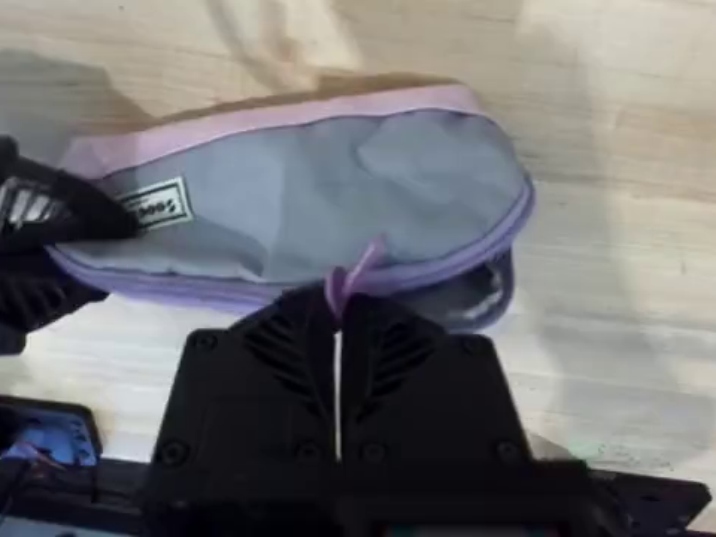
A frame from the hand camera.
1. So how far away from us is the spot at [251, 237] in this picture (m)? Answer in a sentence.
The depth of the spot at [251, 237] is 0.230 m.
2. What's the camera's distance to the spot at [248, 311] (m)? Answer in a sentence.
The distance between the lens and the spot at [248, 311] is 0.229 m.
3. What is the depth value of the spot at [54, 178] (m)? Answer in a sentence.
In this image, the depth of the spot at [54, 178] is roughly 0.215 m.
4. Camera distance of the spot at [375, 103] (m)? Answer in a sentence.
The depth of the spot at [375, 103] is 0.242 m.
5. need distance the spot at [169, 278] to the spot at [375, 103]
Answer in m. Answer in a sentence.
In the real scene, the spot at [169, 278] and the spot at [375, 103] are separated by 0.117 m, point to point.
